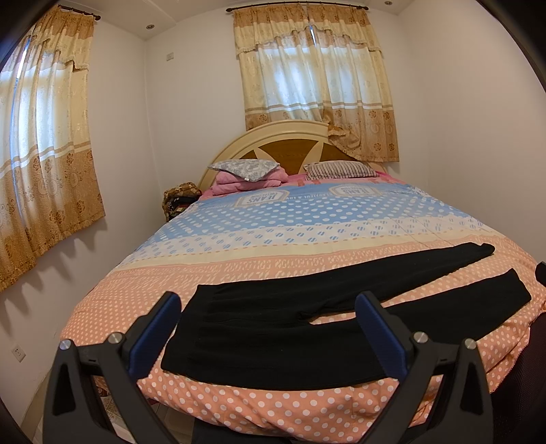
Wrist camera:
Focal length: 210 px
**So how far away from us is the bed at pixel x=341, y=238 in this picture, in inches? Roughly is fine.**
25in from the camera.

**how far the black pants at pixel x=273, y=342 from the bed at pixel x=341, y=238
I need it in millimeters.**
Straight line: 435mm.

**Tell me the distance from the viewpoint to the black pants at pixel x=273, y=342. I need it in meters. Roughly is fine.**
The camera is 0.31m from the black pants at pixel x=273, y=342.

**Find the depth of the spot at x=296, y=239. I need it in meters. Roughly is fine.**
The camera is 0.69m from the spot at x=296, y=239.

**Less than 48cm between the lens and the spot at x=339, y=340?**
yes

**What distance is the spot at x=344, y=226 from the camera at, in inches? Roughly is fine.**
Estimated at 29in.

